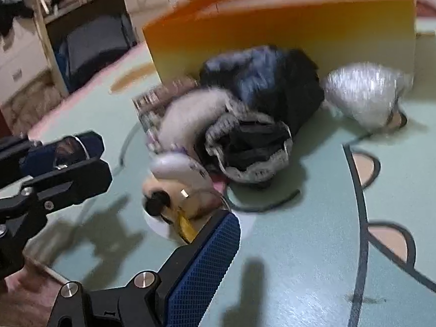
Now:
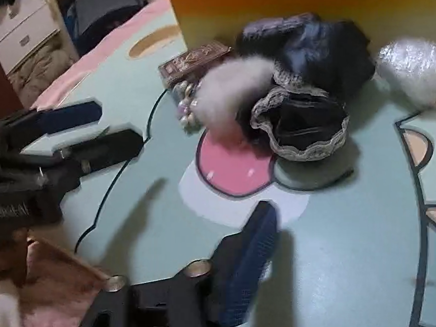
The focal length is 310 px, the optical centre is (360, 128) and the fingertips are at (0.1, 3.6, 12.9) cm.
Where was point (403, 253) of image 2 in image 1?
[342, 271]
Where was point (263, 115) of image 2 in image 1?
[216, 141]
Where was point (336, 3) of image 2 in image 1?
[292, 34]
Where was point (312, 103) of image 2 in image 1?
[258, 128]
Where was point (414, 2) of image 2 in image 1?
[363, 28]
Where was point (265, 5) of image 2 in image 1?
[229, 39]
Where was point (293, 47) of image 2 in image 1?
[243, 77]
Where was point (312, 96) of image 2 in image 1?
[258, 122]
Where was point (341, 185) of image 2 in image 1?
[287, 206]
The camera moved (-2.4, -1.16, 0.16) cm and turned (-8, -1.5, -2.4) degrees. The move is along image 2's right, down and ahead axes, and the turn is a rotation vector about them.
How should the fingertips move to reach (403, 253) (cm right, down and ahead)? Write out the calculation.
In image 1: (342, 271)
Lens distortion: too large to triangulate
Depth ≈ 12.0 cm
Right of the camera ≈ 1.8 cm
Down from the camera ≈ 5.2 cm
Offset = (right, down, depth) − fingertips = (1.8, 5.2, 12.0) − (0.1, 3.6, 12.9) = (1.7, 1.6, -0.9) cm
Would closing now pinch that exact spot? maybe
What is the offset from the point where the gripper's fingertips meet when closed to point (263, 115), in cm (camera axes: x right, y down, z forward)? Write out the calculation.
In image 1: (216, 141)
Lens distortion: too large to triangulate
Depth ≈ 15.2 cm
Right of the camera ≈ -4.9 cm
Down from the camera ≈ -0.7 cm
Offset = (right, down, depth) − fingertips = (-4.9, -0.7, 15.2) − (0.1, 3.6, 12.9) = (-5.0, -4.3, 2.3) cm
Would closing now pinch that exact spot? no
